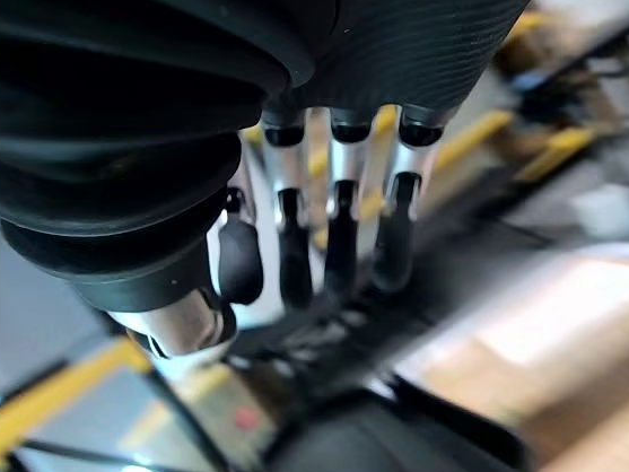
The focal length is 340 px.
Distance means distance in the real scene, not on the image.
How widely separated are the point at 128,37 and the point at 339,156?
0.10 meters

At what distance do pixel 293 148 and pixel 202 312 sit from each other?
0.07m

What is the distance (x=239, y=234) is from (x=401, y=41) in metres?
0.08

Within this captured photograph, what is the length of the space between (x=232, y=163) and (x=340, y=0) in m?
0.03

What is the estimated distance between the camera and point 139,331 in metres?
0.10

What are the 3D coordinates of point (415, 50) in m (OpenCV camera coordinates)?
(0.020, -0.036, 0.070)

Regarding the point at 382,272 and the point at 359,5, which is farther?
the point at 382,272

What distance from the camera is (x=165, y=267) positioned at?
0.243 feet

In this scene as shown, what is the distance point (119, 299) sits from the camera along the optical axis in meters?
0.08

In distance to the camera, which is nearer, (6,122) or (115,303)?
(6,122)

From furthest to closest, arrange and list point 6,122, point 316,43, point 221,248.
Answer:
point 221,248 → point 316,43 → point 6,122

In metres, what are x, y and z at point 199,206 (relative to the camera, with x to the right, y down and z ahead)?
(-0.025, -0.006, 0.074)

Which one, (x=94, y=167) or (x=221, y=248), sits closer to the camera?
(x=94, y=167)

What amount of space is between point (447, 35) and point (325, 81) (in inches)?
1.04

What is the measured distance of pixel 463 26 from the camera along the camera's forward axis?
64mm

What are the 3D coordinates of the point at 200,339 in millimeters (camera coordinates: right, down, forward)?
(-37, 34, 110)

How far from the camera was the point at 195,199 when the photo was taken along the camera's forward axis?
64mm

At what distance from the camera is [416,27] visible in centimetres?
6.4

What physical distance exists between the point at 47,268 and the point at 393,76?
8.0cm

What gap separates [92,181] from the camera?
0.05 metres

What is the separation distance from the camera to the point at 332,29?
0.06m

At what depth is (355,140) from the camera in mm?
132

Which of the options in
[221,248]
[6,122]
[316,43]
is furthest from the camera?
[221,248]
